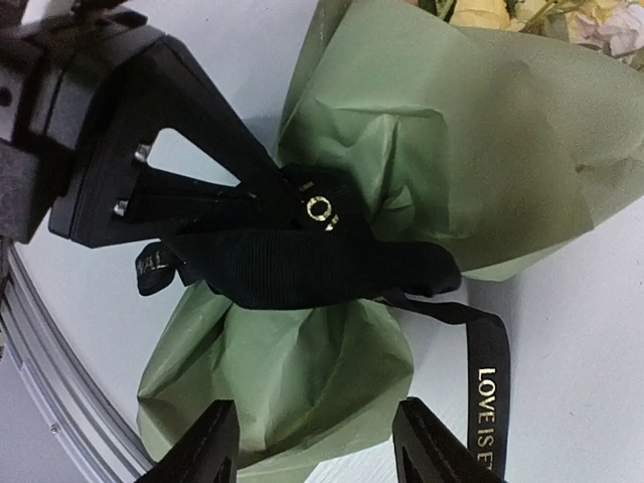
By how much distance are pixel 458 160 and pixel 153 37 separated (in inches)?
3.98

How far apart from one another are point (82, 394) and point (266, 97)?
29.8 cm

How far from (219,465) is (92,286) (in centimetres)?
24.9

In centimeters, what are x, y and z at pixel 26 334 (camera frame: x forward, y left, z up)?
(27.7, 31.2, -10.0)

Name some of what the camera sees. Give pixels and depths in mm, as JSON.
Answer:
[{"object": "olive-green paper", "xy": [453, 151], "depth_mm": 105}, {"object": "ribbon", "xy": [302, 267], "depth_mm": 108}]

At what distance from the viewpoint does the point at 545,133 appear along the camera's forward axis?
0.086m

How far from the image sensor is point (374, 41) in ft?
0.359

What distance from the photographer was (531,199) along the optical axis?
9.5 cm

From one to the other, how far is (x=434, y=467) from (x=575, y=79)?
149 millimetres

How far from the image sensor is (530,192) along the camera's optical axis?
0.095 metres

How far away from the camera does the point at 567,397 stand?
0.150m

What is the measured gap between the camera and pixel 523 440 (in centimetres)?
15.4

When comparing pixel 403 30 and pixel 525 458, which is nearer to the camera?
pixel 403 30

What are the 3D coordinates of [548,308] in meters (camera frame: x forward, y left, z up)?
(0.161, -0.131, -0.037)

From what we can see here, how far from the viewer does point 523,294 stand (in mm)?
167

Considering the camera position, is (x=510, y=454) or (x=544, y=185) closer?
(x=544, y=185)

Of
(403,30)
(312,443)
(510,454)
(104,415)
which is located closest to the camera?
(403,30)

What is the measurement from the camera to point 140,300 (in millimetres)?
242
